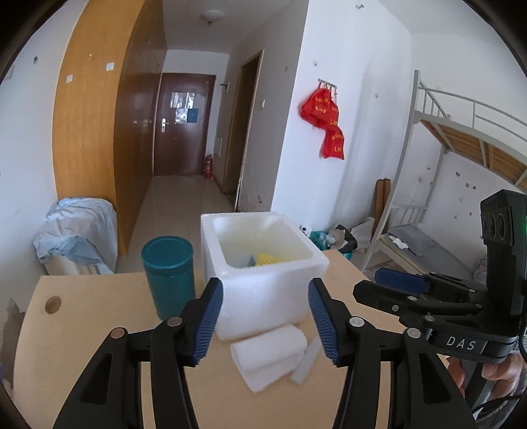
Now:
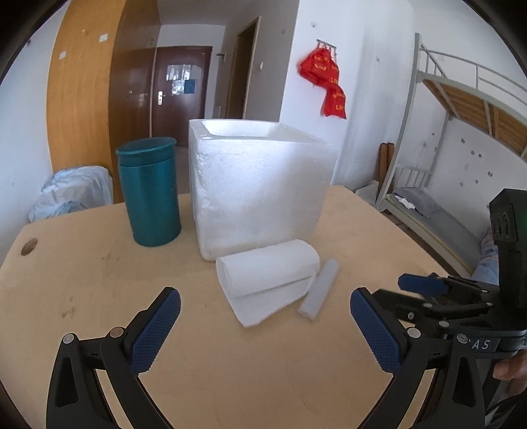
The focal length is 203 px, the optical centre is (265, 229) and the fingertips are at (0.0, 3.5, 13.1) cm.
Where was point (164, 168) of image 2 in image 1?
[184, 276]
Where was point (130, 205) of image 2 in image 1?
[155, 295]
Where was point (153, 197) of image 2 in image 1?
[177, 296]
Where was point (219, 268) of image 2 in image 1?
[233, 351]
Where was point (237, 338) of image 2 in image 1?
[248, 400]
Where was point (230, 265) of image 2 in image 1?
[241, 349]
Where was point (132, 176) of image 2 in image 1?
[158, 281]
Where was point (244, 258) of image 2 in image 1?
[251, 343]
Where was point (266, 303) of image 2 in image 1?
[268, 375]
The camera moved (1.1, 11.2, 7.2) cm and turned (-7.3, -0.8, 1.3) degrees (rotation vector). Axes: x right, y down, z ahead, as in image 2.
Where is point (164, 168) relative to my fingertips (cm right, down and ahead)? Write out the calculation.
In image 1: (184, 276)
Lens distortion: too large to triangulate
Estimated depth ~ 22.4 cm
Right of the camera ~ -12.6 cm
Down from the camera ~ -7.7 cm
From the fingertips = (right, down, depth) - fingertips = (-12.6, -7.7, 22.4) - (0.0, 3.5, 13.1) = (-12.6, -11.2, 9.3) cm
Between the fingers? no
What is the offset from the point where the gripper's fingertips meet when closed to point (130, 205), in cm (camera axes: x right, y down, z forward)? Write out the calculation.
In image 1: (155, 295)
Lens distortion: too large to triangulate
Estimated depth ~ 23.1 cm
Right of the camera ~ -18.3 cm
Down from the camera ~ -3.2 cm
From the fingertips = (right, down, depth) - fingertips = (-18.3, -3.2, 23.1) - (0.0, 3.5, 13.1) = (-18.3, -6.7, 10.0) cm
Between the fingers? no
